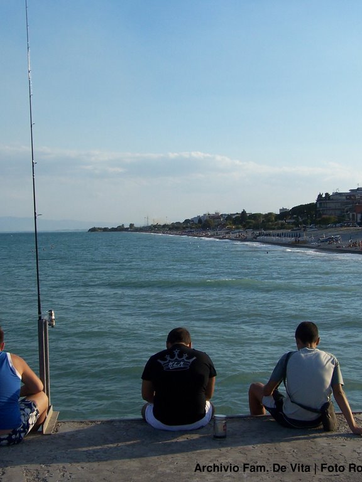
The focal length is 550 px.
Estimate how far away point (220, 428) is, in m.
4.58
